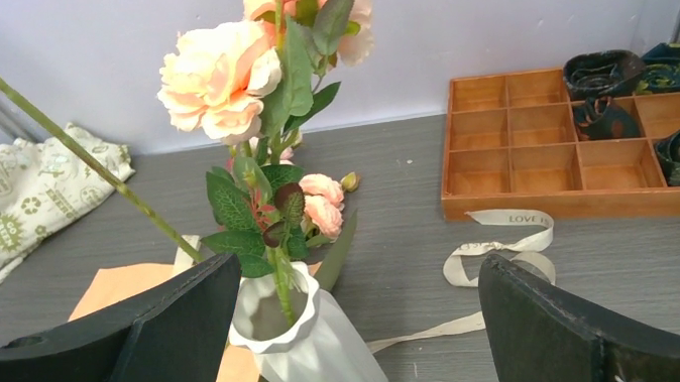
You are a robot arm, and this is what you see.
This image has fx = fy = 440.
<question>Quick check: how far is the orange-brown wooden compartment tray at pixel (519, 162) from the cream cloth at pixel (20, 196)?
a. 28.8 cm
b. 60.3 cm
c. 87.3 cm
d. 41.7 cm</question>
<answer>c</answer>
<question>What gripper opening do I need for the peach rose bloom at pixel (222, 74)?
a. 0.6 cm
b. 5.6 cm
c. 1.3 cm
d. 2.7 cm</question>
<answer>b</answer>
